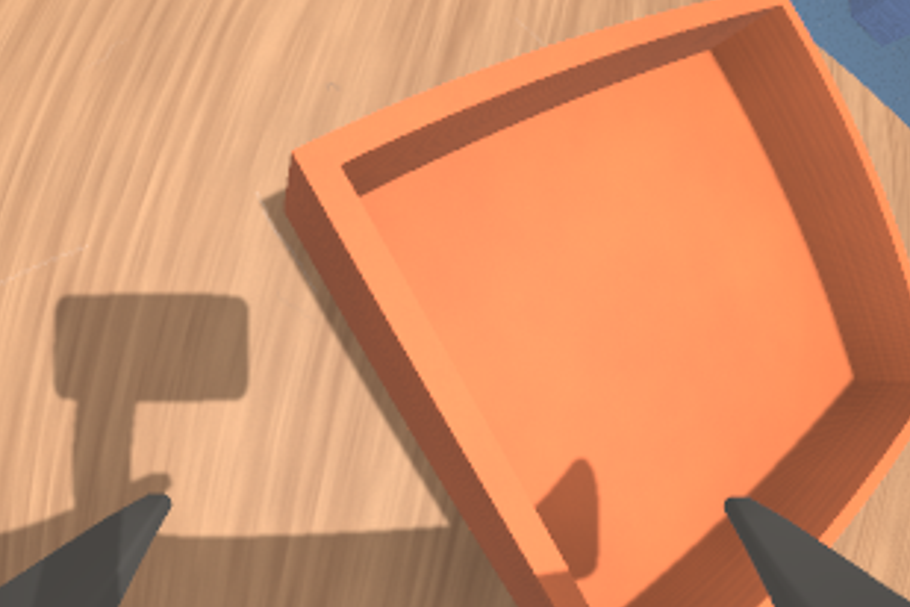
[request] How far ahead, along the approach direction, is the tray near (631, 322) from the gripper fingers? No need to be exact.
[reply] 0.06 metres
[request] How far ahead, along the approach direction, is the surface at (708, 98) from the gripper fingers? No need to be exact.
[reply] 0.11 metres
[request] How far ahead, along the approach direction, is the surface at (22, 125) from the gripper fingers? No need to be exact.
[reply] 0.04 metres
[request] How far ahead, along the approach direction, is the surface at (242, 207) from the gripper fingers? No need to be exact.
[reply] 0.05 metres
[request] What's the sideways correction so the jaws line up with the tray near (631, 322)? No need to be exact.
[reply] right 0.05 metres
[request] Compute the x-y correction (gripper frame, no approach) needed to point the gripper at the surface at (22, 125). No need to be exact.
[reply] left 0.11 metres, then up 0.07 metres
